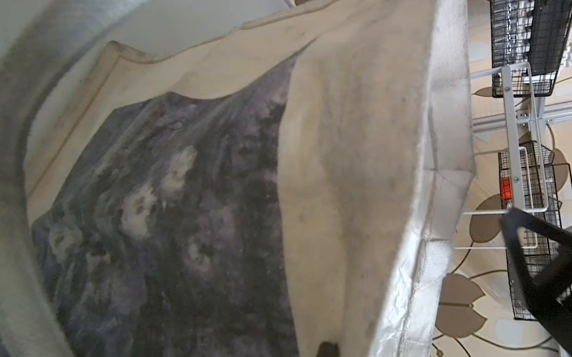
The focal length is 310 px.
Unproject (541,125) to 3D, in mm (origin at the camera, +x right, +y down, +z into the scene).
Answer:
(686, -136, 726)

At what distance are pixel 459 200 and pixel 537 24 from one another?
28.9cm

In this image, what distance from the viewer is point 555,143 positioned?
2.323ft

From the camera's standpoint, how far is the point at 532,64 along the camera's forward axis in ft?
1.319

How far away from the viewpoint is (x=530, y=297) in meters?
0.198

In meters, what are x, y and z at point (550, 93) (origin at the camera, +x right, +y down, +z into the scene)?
(0.421, -0.128, 0.428)

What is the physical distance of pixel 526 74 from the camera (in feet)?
1.376

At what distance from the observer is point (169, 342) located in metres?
0.145

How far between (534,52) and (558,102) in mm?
482

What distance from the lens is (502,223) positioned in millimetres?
199

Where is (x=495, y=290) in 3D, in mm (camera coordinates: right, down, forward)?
(532, 268, 700)

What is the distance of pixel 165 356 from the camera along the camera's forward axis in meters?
0.144

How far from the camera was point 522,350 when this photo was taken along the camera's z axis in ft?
2.066

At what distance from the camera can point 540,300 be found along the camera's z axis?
0.196m
